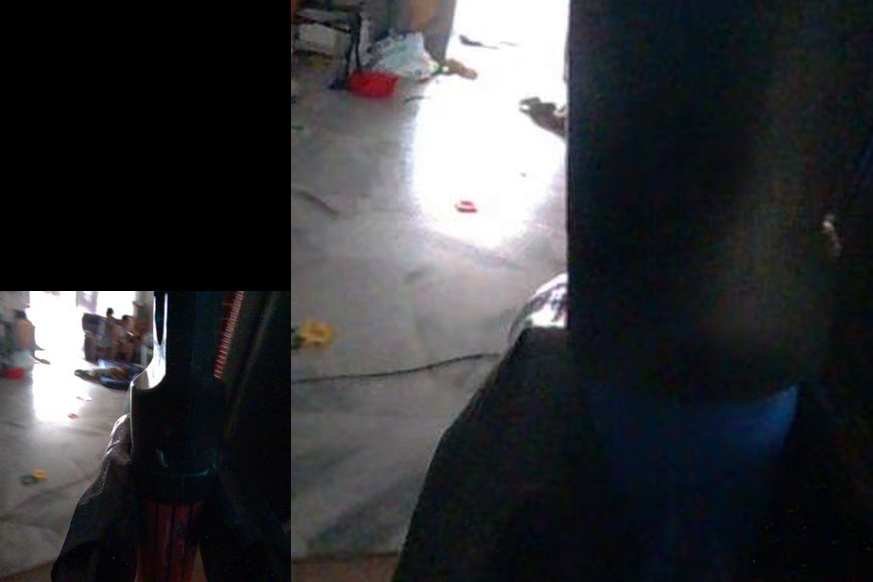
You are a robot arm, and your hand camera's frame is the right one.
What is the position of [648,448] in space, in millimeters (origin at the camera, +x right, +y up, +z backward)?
(7, -16, -66)

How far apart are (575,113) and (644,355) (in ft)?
0.08

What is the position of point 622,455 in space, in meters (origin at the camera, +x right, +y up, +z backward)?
(0.004, -0.017, -0.067)

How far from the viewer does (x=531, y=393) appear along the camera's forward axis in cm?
6.9

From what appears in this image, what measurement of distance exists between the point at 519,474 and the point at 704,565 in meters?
0.03

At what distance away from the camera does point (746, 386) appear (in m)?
0.06

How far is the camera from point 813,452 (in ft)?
0.22

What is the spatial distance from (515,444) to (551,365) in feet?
0.03

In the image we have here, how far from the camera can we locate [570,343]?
0.224ft

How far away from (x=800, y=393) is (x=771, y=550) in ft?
0.06

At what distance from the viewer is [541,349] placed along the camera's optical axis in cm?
7.3

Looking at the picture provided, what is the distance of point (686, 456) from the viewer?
6.5 cm

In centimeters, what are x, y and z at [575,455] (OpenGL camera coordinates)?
(-0.1, -1.6, -6.6)

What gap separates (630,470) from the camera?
2.68 inches

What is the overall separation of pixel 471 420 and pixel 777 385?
0.104 feet

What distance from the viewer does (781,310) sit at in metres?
0.06

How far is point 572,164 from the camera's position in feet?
0.20
